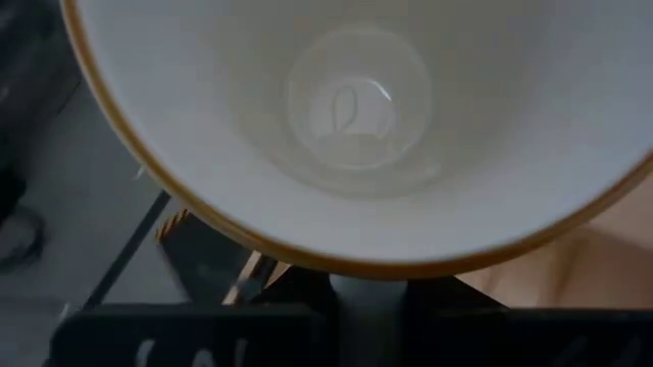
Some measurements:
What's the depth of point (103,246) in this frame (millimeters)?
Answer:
The depth is 1619 mm.
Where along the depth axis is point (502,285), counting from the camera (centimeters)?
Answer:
Somewhere near 37.0 cm.
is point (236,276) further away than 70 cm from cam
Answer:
no
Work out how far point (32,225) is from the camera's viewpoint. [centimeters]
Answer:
It's about 176.3 cm away.
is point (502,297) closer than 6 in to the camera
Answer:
no
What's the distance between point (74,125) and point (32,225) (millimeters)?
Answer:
I'd say 617 mm.
